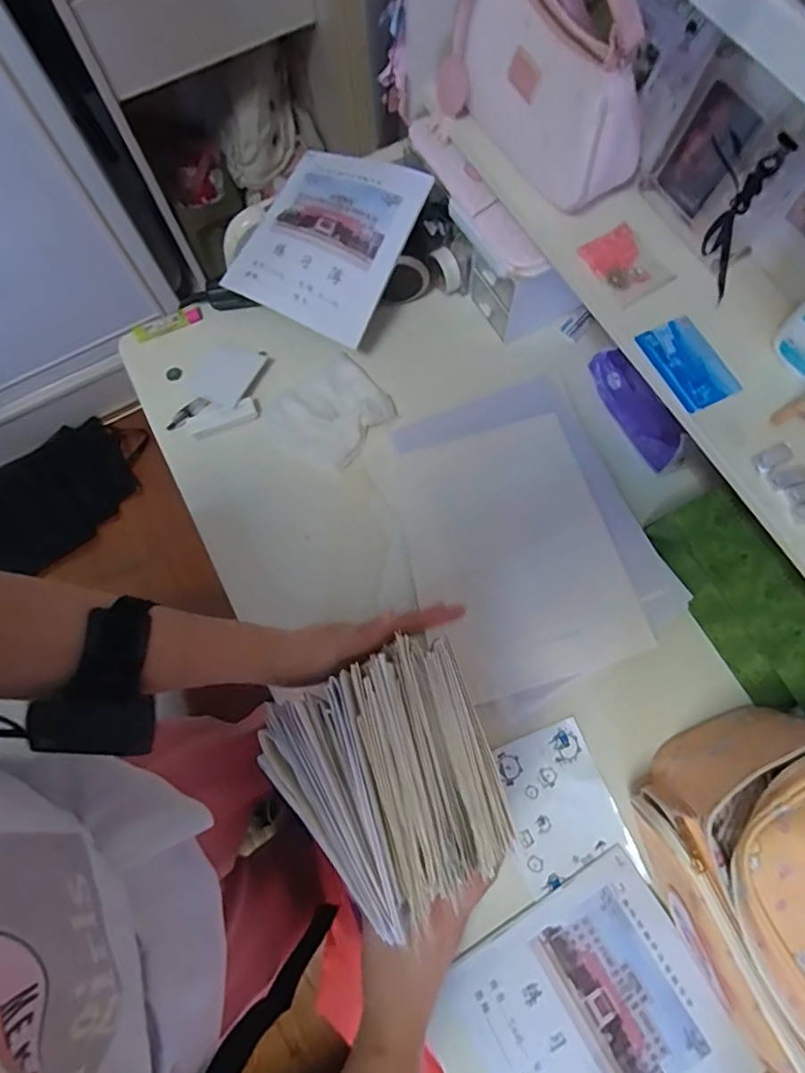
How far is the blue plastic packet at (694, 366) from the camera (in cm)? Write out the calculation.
Endpoints: (658, 326), (716, 404)
Physical span ≈ 8.4 cm
Span in the image = √((716 − 658)² + (404 − 326)²) = 97 px
Focal length ≈ 560 px
Distance = focal length × physical span / span in the image = 560 × 8.4 / 97 = 48.5 cm
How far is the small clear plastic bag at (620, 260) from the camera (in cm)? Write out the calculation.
Endpoints: (599, 236), (650, 294)
Physical span ≈ 7.0 cm
Span in the image = √((650 − 599)² + (294 − 236)²) = 77 px
Distance = focal length × physical span / span in the image = 560 × 7.0 / 77 = 50.9 cm
